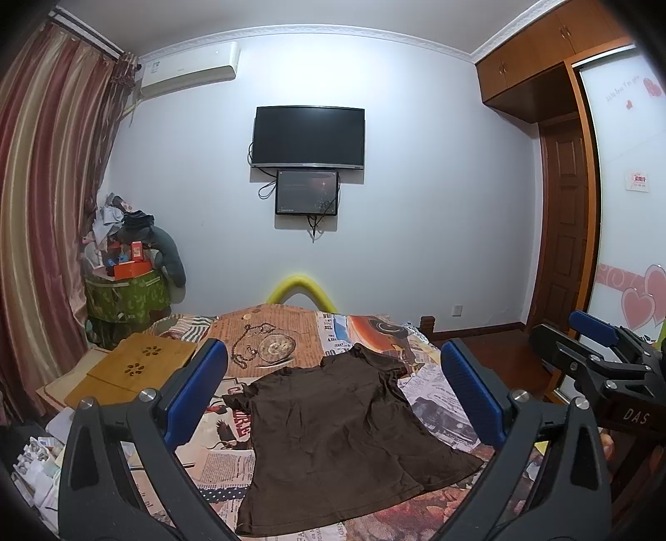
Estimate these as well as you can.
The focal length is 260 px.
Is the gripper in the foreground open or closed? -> Open
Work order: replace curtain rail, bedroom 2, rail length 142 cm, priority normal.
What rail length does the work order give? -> 142 cm
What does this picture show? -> A bedroom seen past dark gripper jaws with blue pads, with a dark brown shirt spread out on a bed with a patterned cover and a screen mounted on the wall beyond.
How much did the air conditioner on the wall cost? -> The photo can't show what it cost, so I can't tell.
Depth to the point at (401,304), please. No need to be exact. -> 1.9 meters.
